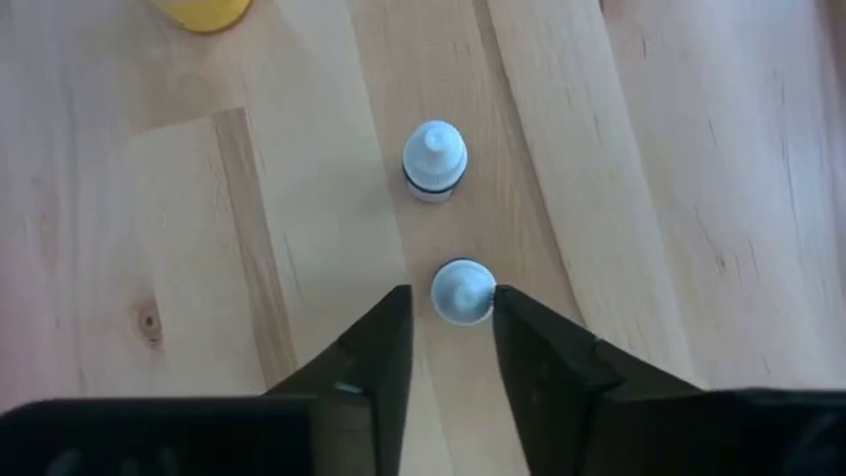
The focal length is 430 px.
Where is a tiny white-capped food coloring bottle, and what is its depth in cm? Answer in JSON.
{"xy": [461, 291], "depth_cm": 12.0}
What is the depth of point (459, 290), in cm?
12.1
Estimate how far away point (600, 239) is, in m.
0.152
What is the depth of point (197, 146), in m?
0.155
